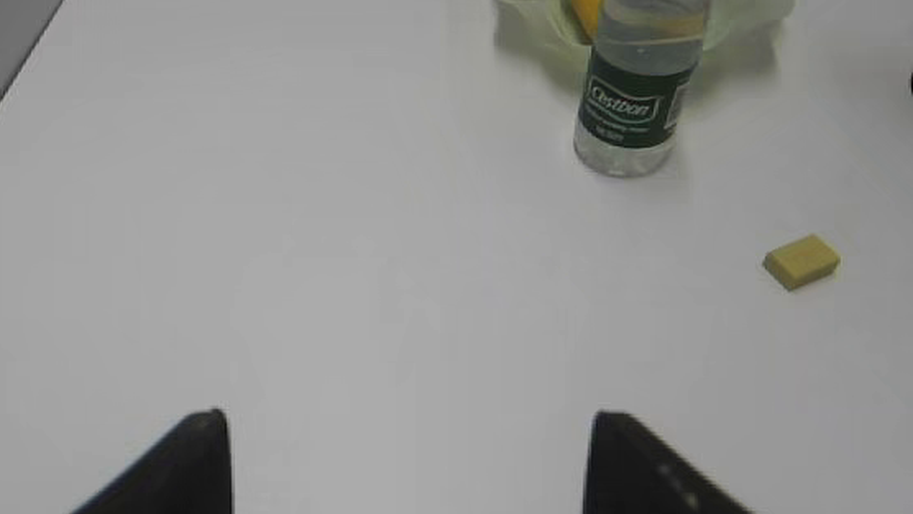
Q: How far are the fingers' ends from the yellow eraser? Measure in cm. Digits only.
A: 38.5
